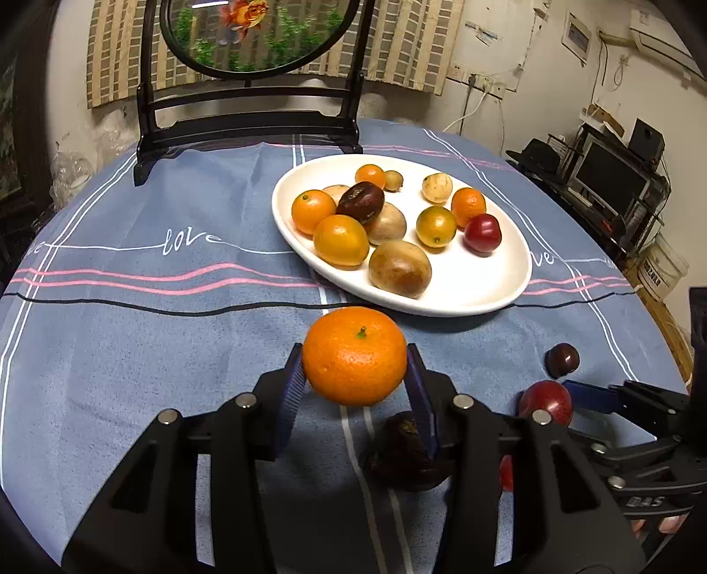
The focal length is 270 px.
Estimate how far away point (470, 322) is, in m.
0.19
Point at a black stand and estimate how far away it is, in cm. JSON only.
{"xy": [337, 130], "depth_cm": 40.4}
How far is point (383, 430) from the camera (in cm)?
12.2
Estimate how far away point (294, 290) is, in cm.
17.9
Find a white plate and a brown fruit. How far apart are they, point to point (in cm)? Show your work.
White plate: at (467, 284), depth ≈ 22.2 cm
Brown fruit: at (364, 200), depth ≈ 20.2 cm
Offset in the image plane ≈ 11.1 cm
Depth offset = 22.2 − 20.2 = 2.0 cm
Straight-line distance = √(offset in the image plane² + depth offset²) = √(11.1² + 2.0²) = 11.3 cm
